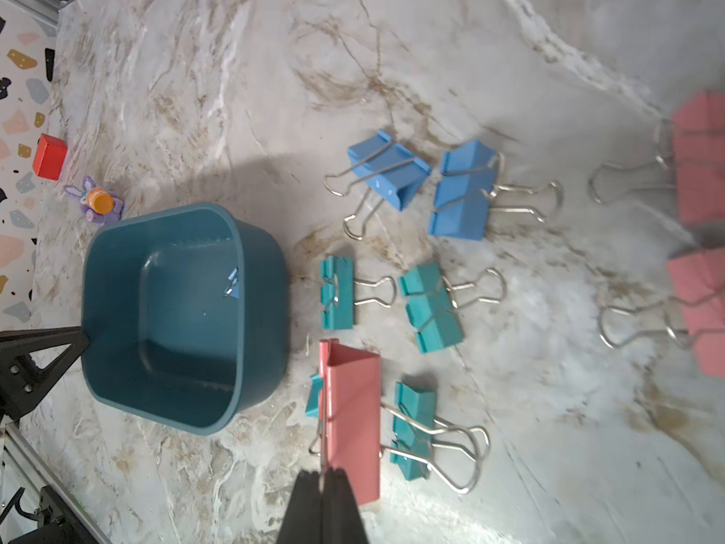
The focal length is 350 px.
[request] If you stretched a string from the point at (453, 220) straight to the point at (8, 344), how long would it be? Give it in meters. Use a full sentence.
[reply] The distance of the point at (453, 220) from the point at (8, 344) is about 0.397 m.
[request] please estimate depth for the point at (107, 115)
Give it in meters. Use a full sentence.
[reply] Seen from the camera, the point at (107, 115) lies at a depth of 0.468 m.
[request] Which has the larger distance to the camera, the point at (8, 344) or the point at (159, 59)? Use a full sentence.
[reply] Comparing the point at (159, 59) and the point at (8, 344), the more distant object is the point at (159, 59).
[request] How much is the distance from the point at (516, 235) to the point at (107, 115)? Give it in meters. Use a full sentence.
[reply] The distance of the point at (516, 235) from the point at (107, 115) is about 0.545 m.
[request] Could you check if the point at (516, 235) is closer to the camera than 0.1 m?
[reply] No.
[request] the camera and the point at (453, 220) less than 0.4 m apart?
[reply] Yes.
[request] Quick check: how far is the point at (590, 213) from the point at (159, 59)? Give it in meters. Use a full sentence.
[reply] The point at (590, 213) and the point at (159, 59) sit about 0.472 m from each other.
